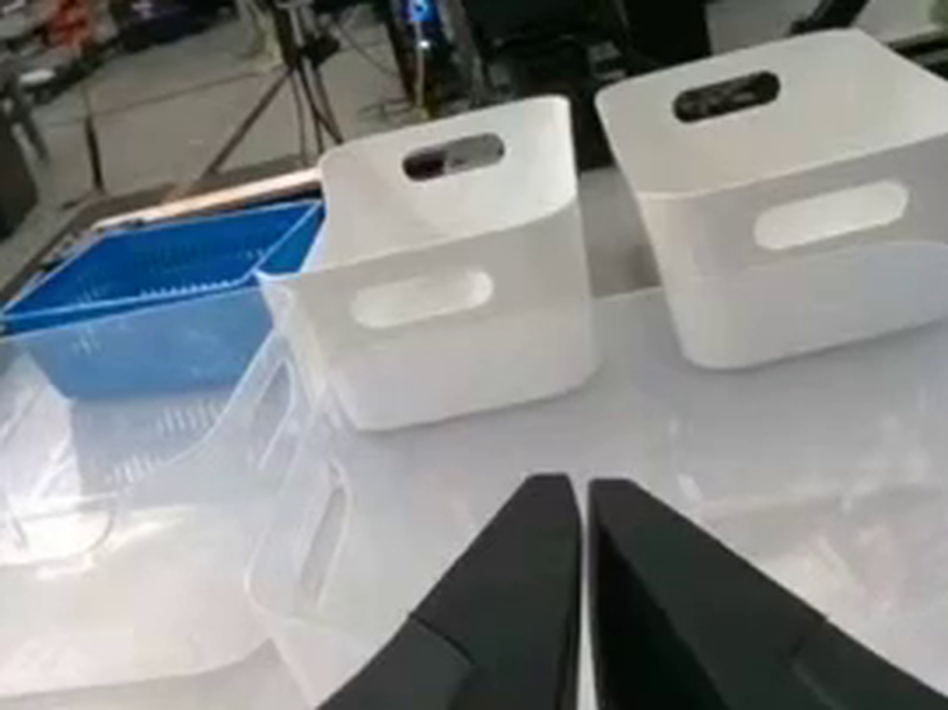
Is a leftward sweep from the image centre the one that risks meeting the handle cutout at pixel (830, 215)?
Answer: no
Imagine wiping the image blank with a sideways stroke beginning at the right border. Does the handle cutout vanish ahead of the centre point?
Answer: yes
